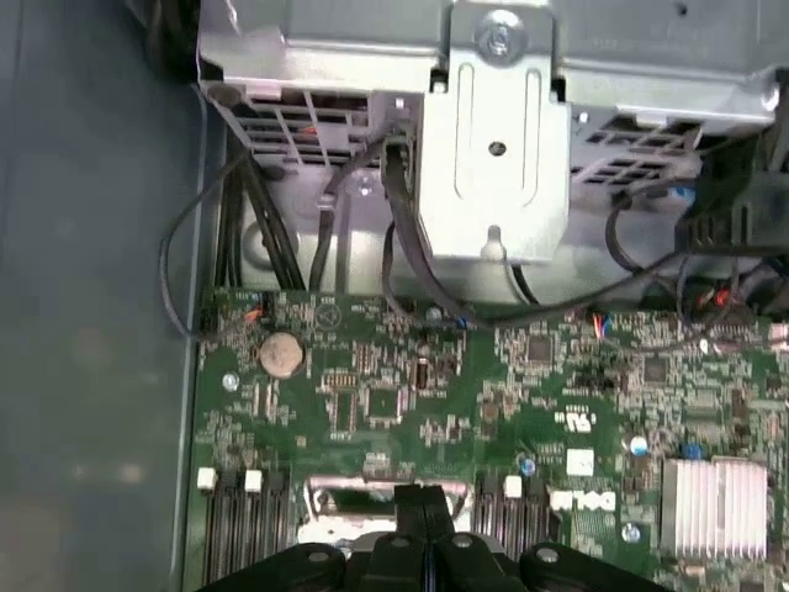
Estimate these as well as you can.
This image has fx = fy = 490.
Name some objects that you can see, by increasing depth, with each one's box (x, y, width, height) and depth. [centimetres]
1. silver metal bracket: [417, 2, 154, 259], 15.6 cm
2. black cable: [383, 152, 299, 176], 16.9 cm
3. black cable: [158, 154, 87, 188], 19.1 cm
4. black cable: [308, 138, 77, 153], 21.4 cm
5. black memory slot: [238, 495, 16, 72], 22.1 cm
6. black memory slot: [213, 491, 19, 90], 22.3 cm
7. black memory slot: [275, 472, 15, 81], 22.6 cm
8. black cable: [604, 178, 91, 114], 22.6 cm
9. silver heat sink: [661, 459, 107, 101], 22.6 cm
10. black cable: [603, 257, 137, 97], 23.0 cm
11. green circuit board: [185, 290, 604, 302], 23.1 cm
12. black cable: [243, 155, 63, 135], 23.9 cm
13. black cable: [512, 265, 28, 41], 24.0 cm
14. black cable: [244, 175, 51, 115], 24.2 cm
15. black cable: [213, 175, 18, 112], 24.5 cm
16. black cable: [227, 171, 16, 116], 24.7 cm

